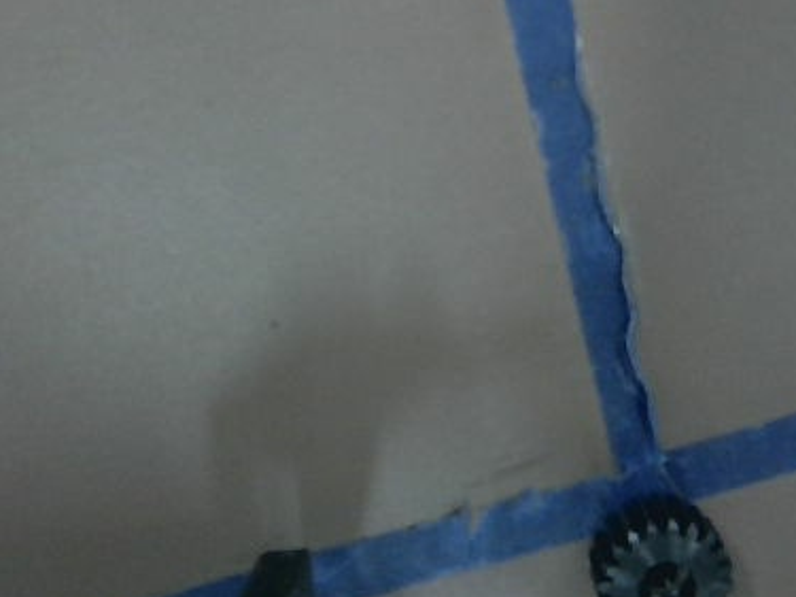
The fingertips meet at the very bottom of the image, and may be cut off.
required lateral move for the small black toothed bearing gear = Right
vertical gripper jog to the small black toothed bearing gear in wrist frame = Up 3 millimeters
the small black toothed bearing gear camera distance = 159 millimeters
